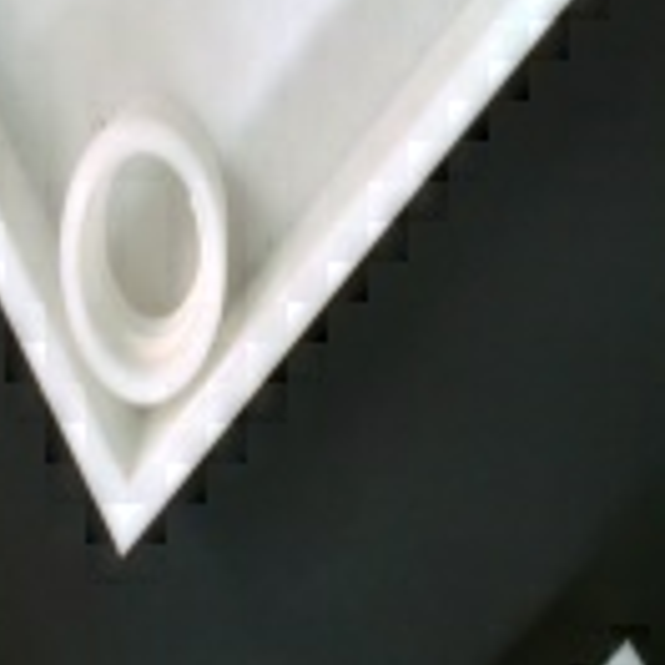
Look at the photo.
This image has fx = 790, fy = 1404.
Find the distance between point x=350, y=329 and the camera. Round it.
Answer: It's 19cm away.
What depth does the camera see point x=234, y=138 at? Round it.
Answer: The camera is 18cm from point x=234, y=138.
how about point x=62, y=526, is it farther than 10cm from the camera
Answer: Yes.
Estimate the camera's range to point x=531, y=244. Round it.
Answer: It's about 19cm away.
